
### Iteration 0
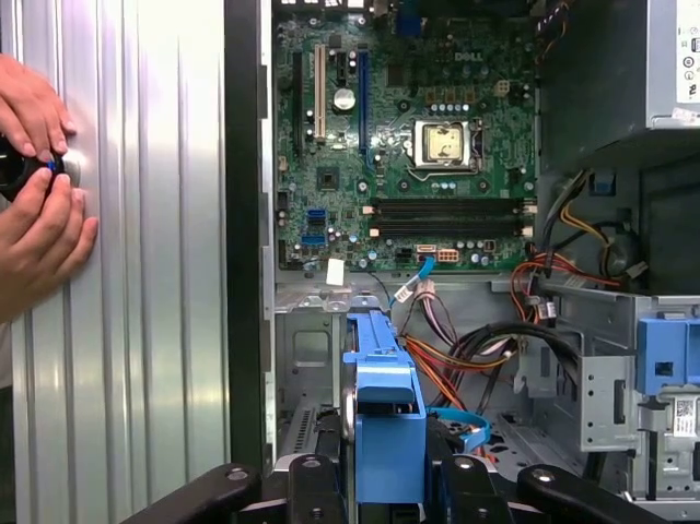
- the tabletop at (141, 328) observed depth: 0.427 metres
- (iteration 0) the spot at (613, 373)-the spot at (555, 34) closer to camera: the spot at (613, 373)

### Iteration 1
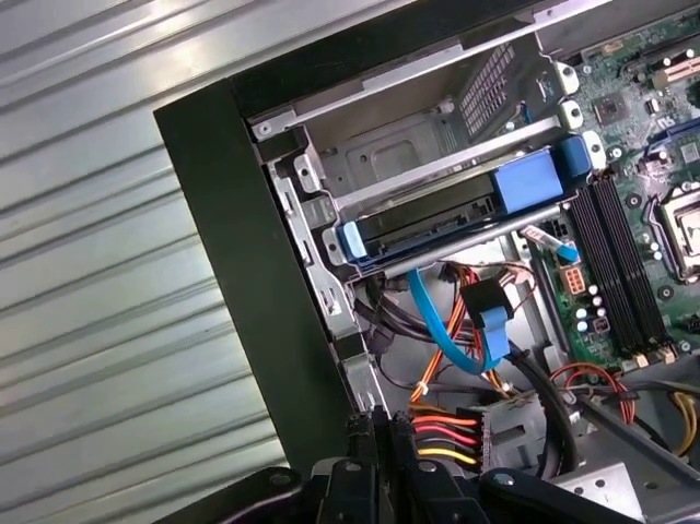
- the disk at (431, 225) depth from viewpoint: 0.200 metres
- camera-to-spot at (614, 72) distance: 0.326 metres
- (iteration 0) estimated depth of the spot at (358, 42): 0.404 metres

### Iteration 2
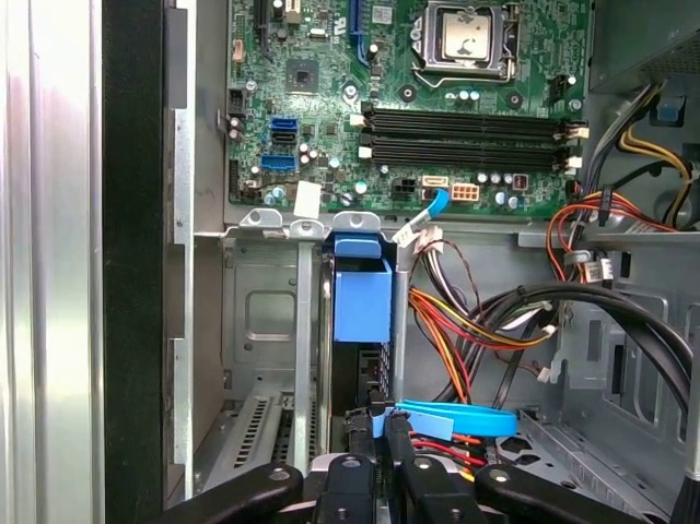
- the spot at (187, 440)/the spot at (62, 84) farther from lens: the spot at (62, 84)
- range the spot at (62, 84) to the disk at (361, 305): 0.283 metres
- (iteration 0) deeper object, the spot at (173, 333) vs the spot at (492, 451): the spot at (173, 333)
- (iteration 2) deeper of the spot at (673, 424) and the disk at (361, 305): the spot at (673, 424)
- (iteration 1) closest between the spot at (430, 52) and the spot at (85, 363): the spot at (430, 52)
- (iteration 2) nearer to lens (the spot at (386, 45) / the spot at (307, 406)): the spot at (307, 406)
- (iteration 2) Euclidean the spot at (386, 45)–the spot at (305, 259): 0.203 metres
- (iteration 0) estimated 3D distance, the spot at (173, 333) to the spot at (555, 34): 0.453 metres
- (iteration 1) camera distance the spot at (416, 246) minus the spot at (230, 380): -0.155 metres
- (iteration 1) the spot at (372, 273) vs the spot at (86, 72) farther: the spot at (86, 72)
